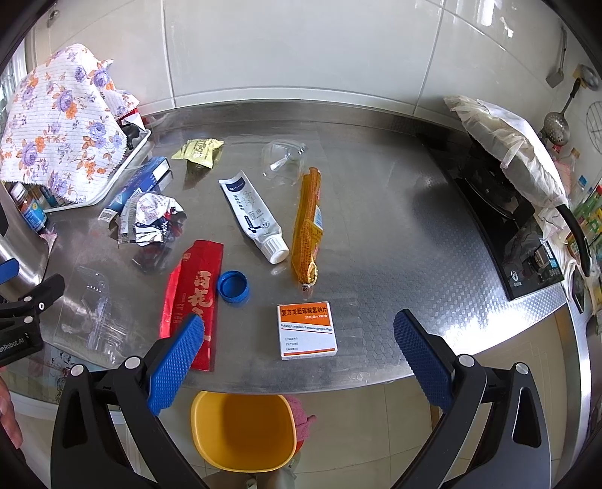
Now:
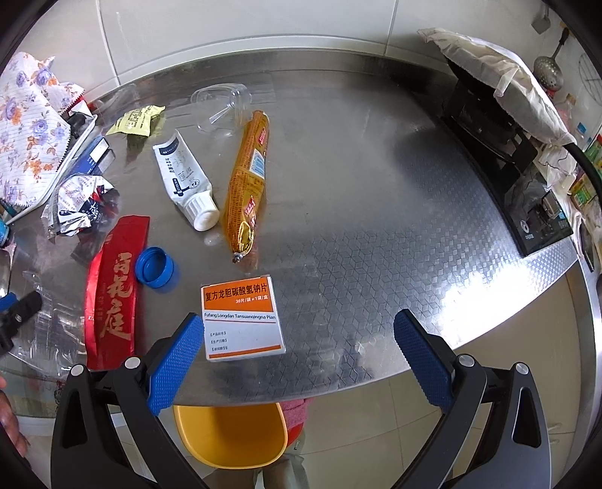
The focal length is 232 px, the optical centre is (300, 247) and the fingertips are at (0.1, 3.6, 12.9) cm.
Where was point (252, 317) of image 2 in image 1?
[316, 328]
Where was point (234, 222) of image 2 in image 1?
[306, 262]
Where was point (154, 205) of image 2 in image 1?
[224, 234]
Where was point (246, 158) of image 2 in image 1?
[311, 212]
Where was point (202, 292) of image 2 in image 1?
[279, 309]
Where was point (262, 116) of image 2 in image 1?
[317, 174]
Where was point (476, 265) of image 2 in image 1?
[469, 305]
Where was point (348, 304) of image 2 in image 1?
[377, 326]
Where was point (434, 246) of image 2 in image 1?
[438, 290]
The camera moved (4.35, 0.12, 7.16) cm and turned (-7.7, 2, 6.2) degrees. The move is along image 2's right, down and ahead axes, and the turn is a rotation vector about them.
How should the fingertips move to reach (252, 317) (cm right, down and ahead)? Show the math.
Match in image 1: (316, 328)
Lens distortion: small
With the camera's turn undone = (316, 328) rotated by (7.7, -2, -6.2) degrees = (314, 293)
Disparity in x = 314 - 252 = 62 px
Pixels from centre = 314 - 300 = 14 px
Depth = (focal length * move right - pixels from centre * move ahead) / disparity = (232 * 4.35 - 14 * 7.16) / 62 = (1009.2 - 100.24) / 62 = 908.96 / 62 = 14.7 cm
Right of the camera: about -3.2 cm
Down from the camera: about 4.6 cm
From the fingertips = (right, down, depth) - fingertips = (-3.2, 4.6, 14.7) - (0.1, 3.6, 12.9) = (-3.3, 1.0, 1.8) cm
Would the fingertips close on that exact spot? maybe
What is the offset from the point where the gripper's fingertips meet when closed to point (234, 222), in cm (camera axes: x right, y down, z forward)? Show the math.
Match in image 1: (306, 262)
Lens distortion: small
With the camera's turn undone = (306, 262) rotated by (7.7, -2, -6.2) degrees = (298, 231)
Disparity in x = 298 - 234 = 64 px
Pixels from centre = 298 - 300 = -2 px
Depth = (focal length * move right - pixels from centre * move ahead) / disparity = (232 * 4.35 - (-2) * 7.16) / 64 = (1009.2 - (-14.32)) / 64 = 1023.52 / 64 = 16.0 cm
Right of the camera: about -4.7 cm
Down from the camera: about -1.8 cm
From the fingertips = (right, down, depth) - fingertips = (-4.7, -1.8, 16.0) - (0.1, 3.6, 12.9) = (-4.8, -5.4, 3.1) cm
Would the fingertips close on that exact spot? no
